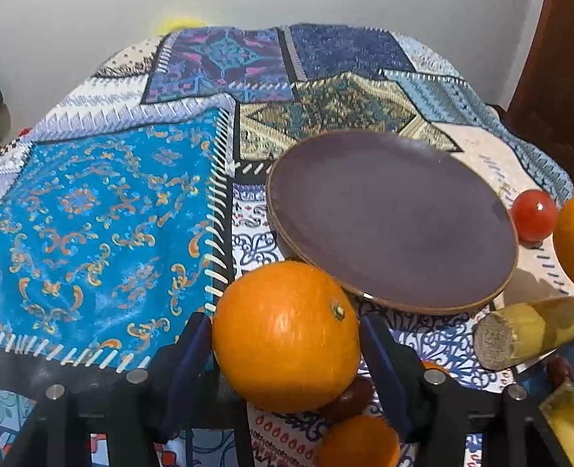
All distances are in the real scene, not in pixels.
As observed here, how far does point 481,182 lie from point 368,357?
213 mm

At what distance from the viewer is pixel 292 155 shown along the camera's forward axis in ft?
0.771

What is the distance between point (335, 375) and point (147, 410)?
0.223ft

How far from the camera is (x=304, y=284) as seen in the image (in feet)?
0.376

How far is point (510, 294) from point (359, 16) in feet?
4.501

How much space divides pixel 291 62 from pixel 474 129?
11.18 inches

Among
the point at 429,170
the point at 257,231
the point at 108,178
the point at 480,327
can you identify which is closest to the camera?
the point at 480,327

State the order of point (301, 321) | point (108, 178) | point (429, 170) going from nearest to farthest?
point (301, 321) < point (108, 178) < point (429, 170)

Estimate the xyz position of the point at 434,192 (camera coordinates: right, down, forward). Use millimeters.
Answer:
(125, -36, 231)

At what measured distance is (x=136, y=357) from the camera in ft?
0.469

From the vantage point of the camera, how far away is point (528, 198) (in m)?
0.197

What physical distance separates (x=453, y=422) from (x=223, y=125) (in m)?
0.291

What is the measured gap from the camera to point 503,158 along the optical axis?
10.81 inches

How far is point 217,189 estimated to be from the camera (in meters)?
0.210

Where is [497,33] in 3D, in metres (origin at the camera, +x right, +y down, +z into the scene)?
(1.296, -1.253, 1.189)

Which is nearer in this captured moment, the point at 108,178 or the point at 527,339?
the point at 527,339

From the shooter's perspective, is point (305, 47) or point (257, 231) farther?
point (305, 47)

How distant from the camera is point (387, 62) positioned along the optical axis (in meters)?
0.410

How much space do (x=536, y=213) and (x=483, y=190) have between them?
0.054 metres

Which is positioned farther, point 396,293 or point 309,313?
point 396,293

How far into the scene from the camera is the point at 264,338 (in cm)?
10.2

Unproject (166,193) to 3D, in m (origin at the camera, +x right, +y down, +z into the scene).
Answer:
(-0.091, -0.031, 0.212)

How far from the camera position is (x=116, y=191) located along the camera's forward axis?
21.3 centimetres
